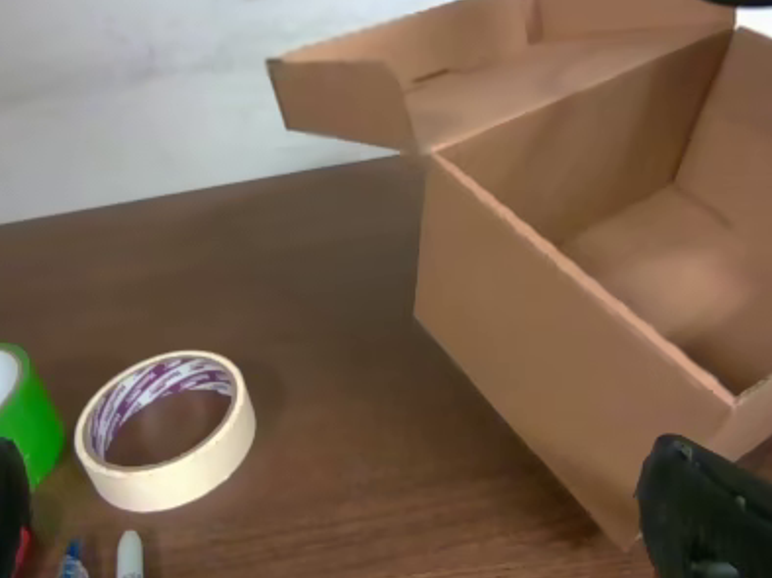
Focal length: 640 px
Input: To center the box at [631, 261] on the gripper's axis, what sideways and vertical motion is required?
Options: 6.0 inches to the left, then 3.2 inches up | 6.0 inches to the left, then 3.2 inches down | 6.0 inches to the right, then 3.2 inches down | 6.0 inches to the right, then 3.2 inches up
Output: 6.0 inches to the right, then 3.2 inches down
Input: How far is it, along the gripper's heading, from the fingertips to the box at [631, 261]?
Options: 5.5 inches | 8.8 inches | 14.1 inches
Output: 8.8 inches
